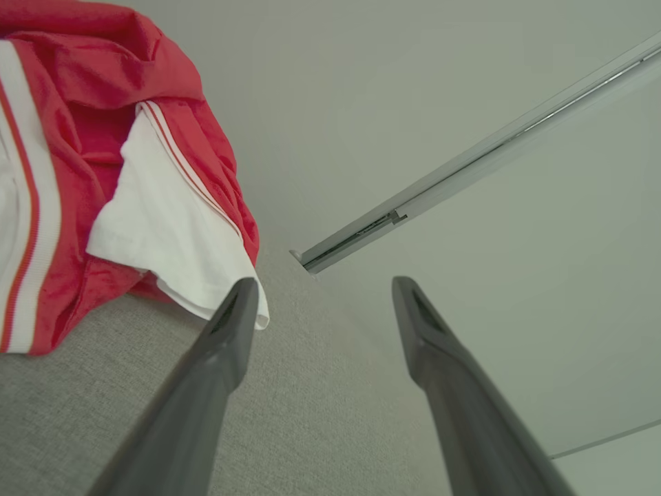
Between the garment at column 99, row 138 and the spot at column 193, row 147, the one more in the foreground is the garment at column 99, row 138.
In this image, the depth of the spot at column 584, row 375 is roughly 94 centimetres.
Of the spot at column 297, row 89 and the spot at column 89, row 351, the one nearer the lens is the spot at column 89, row 351.
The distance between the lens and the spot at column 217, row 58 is 62 centimetres.
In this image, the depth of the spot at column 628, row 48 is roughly 58 centimetres.
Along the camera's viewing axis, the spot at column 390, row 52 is 61 centimetres out.
